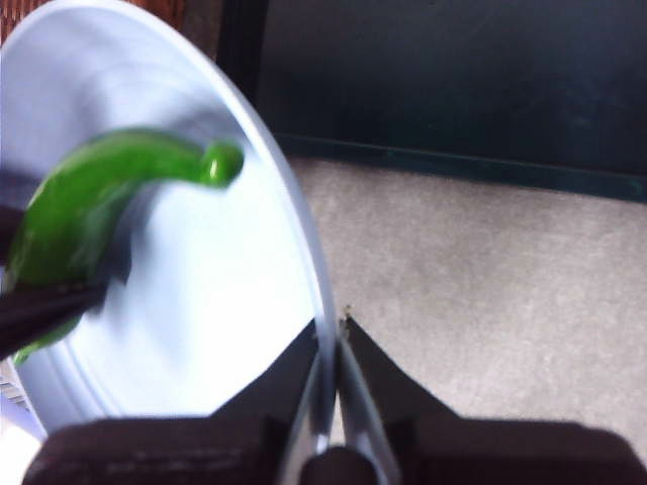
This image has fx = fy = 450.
Input: Verify: the pepper near column 112, row 202 has smaller depth from the camera than the dark tray near column 445, row 82. Answer yes or no.
Output: yes
Input: Quick one: the grey table near column 485, row 274 or the plate near column 234, row 274, which is farther out from the camera? Answer in a sentence.
Output: Between the grey table near column 485, row 274 and the plate near column 234, row 274, the one that lies farther from the camera is the grey table.
Input: From this vantage point, how far off is the surface at column 606, row 267? (in millimeters) Answer in a sentence.
Output: Looking through the camera, the surface at column 606, row 267 is about 198 mm away.
Input: How far is the pepper near column 112, row 202 to the dark tray near column 445, row 82? (in millimeters) Answer in a sentence.
Output: The distance from the pepper near column 112, row 202 to the dark tray near column 445, row 82 is 162 mm.
Input: farther from camera: the surface at column 385, row 284 than the surface at column 75, row 287? Answer yes or no.
Output: yes
Input: Next, the distance between the plate near column 234, row 274 and the grey table near column 485, row 274. (in millimeters) Answer in a sentence.
Output: The plate near column 234, row 274 and the grey table near column 485, row 274 sit about 125 mm from each other.
